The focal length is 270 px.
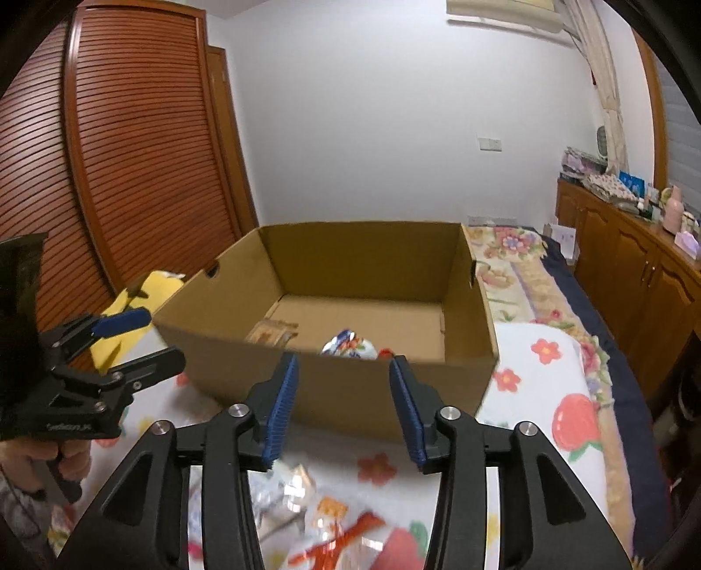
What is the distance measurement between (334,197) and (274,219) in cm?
59.8

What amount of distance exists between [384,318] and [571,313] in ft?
2.334

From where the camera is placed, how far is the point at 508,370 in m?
0.255

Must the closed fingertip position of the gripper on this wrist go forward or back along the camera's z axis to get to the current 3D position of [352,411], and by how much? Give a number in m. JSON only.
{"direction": "forward", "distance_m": 0.067}

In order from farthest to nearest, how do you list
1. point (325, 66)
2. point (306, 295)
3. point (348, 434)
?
1. point (325, 66)
2. point (306, 295)
3. point (348, 434)

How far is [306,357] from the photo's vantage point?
6.53 inches

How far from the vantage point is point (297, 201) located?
6.982ft

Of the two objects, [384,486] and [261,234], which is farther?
[261,234]

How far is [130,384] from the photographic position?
11.2 cm

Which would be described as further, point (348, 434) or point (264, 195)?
point (264, 195)

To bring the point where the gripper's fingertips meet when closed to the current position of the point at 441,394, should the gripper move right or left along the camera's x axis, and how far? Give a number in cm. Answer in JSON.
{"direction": "right", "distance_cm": 6.2}

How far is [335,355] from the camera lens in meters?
0.157

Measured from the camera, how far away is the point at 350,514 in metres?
0.151

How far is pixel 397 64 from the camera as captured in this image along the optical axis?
1332 millimetres

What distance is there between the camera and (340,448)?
0.217 metres

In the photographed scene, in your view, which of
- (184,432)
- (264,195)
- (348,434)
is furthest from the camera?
(264,195)

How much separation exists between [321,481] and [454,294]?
0.250 m

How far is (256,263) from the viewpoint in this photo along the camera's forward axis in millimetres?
392

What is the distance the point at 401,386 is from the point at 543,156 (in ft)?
7.151

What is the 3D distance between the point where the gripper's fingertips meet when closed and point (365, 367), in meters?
0.032

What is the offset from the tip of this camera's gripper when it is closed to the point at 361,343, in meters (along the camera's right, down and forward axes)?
(0.020, 0.024, 0.178)

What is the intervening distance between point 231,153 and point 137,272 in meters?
1.483

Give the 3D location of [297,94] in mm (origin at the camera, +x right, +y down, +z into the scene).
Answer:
(-343, -1461, 1610)

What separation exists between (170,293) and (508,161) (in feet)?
6.858

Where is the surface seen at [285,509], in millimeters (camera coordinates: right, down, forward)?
(-44, 169, 155)

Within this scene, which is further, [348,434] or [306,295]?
[306,295]

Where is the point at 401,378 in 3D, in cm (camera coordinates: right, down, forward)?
(2.2, 3.3, 9.6)
